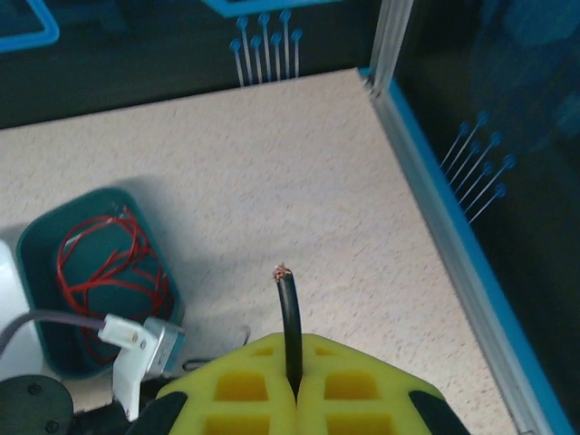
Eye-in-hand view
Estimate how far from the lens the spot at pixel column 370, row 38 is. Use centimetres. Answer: It's about 66.2 cm away.
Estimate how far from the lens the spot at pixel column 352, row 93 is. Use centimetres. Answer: It's about 67.4 cm away.
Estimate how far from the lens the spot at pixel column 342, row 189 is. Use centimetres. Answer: It's about 57.4 cm away.
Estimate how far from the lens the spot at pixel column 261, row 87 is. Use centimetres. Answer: It's about 68.8 cm away.
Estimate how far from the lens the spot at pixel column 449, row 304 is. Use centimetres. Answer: It's about 48.3 cm away.
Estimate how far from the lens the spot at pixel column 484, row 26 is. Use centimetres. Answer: It's about 43.2 cm away.
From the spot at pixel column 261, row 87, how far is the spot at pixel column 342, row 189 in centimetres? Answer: Looks like 27.6 cm.
